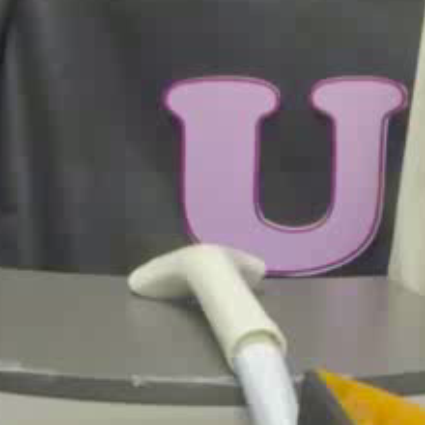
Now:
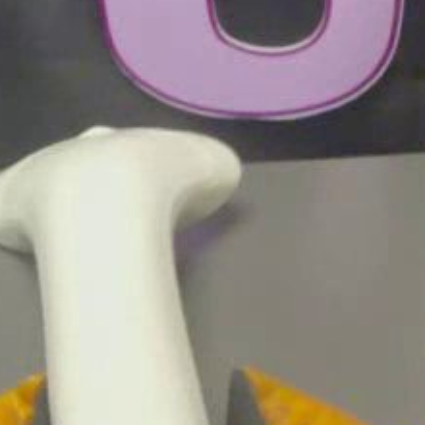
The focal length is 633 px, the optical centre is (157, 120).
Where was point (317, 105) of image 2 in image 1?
[323, 266]
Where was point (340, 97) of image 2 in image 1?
[339, 261]
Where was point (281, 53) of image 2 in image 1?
[299, 230]
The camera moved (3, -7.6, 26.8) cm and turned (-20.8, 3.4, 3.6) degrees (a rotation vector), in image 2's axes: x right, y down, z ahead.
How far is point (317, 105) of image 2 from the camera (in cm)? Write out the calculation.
In image 1: (323, 266)
Lens distortion: too large to triangulate
Depth by eye ≈ 57.2 cm
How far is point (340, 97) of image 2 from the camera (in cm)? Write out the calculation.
In image 1: (339, 261)
Lens distortion: too large to triangulate
Depth by eye ≈ 56.8 cm
